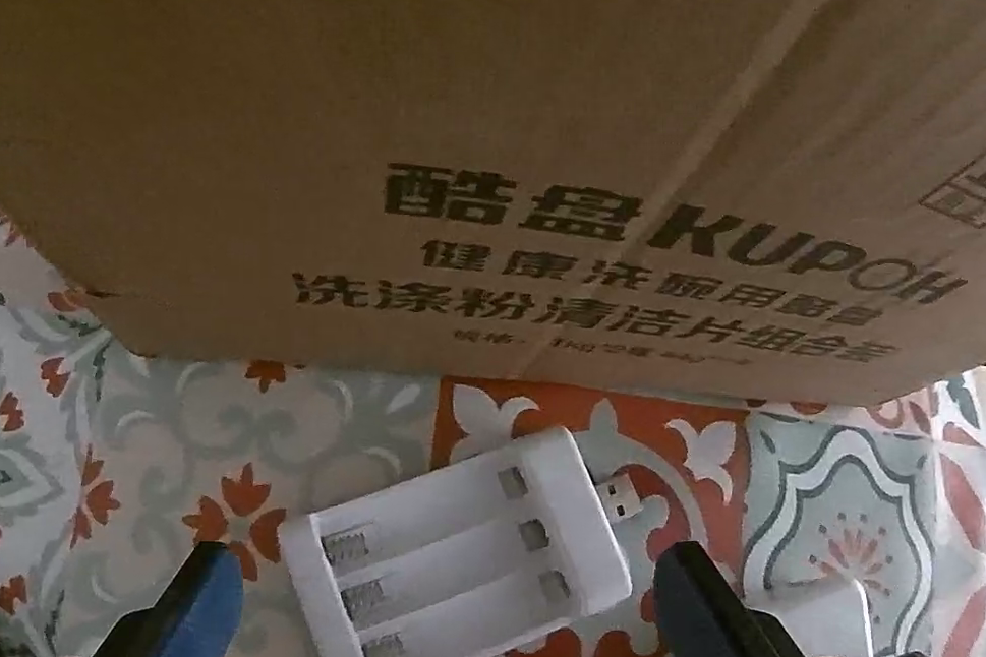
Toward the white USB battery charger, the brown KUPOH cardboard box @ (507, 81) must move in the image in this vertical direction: down.
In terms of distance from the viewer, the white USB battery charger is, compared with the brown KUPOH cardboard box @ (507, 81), farther.
